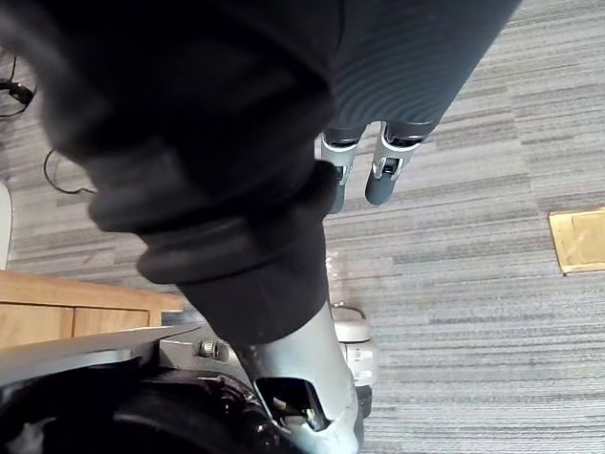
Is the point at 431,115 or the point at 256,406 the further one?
the point at 256,406

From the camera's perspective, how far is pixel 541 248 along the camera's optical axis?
55.3cm

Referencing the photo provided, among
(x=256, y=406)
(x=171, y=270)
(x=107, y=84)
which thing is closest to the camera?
(x=107, y=84)

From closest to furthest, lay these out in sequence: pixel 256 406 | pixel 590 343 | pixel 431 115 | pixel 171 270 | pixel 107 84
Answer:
pixel 107 84 < pixel 171 270 < pixel 431 115 < pixel 256 406 < pixel 590 343

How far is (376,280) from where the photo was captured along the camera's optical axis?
594 mm

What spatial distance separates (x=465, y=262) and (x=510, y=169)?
8.42 inches

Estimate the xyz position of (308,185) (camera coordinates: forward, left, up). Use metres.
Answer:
(0.071, -0.001, 0.010)

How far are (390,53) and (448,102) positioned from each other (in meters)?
0.046

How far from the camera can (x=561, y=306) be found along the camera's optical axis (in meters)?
0.523

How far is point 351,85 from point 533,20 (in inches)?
35.34

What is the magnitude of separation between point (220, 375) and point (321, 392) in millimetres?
38

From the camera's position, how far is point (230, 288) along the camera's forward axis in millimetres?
75

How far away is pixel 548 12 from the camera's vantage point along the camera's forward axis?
0.663 meters

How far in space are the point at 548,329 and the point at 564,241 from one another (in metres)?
0.169

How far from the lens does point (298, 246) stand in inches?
3.03

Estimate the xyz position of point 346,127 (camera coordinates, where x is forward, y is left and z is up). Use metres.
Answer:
(0.094, -0.014, 0.032)

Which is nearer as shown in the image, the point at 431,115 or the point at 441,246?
the point at 431,115

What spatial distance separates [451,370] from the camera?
530 millimetres

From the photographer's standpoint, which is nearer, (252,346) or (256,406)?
(252,346)

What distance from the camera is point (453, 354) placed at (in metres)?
0.536

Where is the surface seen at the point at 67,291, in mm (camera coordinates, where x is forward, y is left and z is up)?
(401, 339, -94)

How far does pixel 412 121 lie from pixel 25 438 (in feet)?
0.510

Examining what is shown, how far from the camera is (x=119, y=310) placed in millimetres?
491
